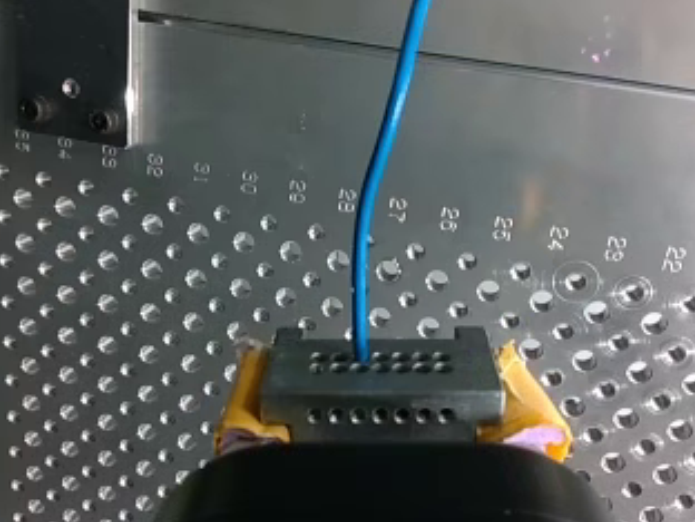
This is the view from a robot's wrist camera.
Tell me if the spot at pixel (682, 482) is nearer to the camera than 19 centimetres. No
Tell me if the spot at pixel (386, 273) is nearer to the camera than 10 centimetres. No
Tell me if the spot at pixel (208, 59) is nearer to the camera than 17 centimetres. No
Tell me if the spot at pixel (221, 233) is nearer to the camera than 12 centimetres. No
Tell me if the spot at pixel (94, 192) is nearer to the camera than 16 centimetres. No
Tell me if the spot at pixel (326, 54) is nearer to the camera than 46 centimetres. Yes
